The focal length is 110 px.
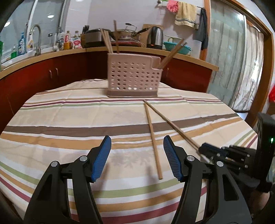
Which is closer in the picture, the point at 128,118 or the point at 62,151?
the point at 62,151

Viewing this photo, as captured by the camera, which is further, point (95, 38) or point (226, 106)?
point (95, 38)

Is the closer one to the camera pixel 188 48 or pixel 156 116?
pixel 156 116

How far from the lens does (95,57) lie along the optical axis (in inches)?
31.87

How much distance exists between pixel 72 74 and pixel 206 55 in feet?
4.637

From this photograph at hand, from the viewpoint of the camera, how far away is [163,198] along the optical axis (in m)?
0.110

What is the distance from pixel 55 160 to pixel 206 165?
220mm

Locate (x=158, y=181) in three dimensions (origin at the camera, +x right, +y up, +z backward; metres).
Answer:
(0.032, -0.107, -0.134)

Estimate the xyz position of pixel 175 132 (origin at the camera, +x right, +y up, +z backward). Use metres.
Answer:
(0.089, -0.049, -0.235)

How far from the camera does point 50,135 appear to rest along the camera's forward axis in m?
0.173

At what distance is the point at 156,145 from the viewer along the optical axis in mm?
197

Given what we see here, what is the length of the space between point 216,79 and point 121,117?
1588mm

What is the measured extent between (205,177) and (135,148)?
140mm

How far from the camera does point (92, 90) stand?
385 mm

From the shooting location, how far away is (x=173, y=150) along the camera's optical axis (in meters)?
0.089

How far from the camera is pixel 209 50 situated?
1.038 m

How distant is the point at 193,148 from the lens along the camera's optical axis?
0.636 feet
